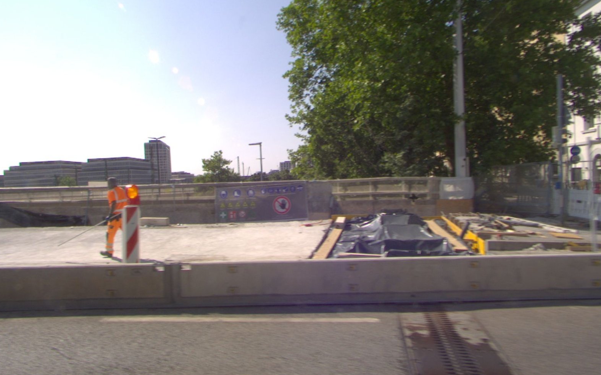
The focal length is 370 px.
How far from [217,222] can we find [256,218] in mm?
1479

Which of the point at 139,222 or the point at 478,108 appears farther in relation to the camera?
the point at 478,108

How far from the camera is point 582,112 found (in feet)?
46.3

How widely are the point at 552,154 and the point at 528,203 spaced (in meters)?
2.00

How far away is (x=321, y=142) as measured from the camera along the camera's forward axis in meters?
18.7

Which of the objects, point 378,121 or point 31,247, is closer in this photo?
point 31,247

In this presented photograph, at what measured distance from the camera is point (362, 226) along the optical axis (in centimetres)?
1170

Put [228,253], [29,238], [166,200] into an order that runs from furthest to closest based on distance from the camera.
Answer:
[166,200] → [29,238] → [228,253]

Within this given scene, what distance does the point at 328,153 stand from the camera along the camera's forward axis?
18.7 m

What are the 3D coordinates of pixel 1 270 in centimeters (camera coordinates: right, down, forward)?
(-559, 150, 664)

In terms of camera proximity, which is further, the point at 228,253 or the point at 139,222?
the point at 228,253

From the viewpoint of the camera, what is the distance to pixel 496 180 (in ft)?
53.6

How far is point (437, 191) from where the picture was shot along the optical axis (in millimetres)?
14551

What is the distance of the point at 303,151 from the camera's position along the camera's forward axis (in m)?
19.9

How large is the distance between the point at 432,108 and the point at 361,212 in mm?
5224

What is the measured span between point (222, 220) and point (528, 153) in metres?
11.4

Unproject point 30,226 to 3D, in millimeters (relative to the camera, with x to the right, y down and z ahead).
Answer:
(-9521, 1342, 12591)

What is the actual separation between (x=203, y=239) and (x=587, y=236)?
936 cm

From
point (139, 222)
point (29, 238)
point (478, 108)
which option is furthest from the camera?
point (478, 108)

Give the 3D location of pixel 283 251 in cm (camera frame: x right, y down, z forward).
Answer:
(-40, 139, 849)

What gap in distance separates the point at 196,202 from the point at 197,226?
1.96m

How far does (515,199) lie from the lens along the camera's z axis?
1557 cm

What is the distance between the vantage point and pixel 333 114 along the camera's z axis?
765 inches
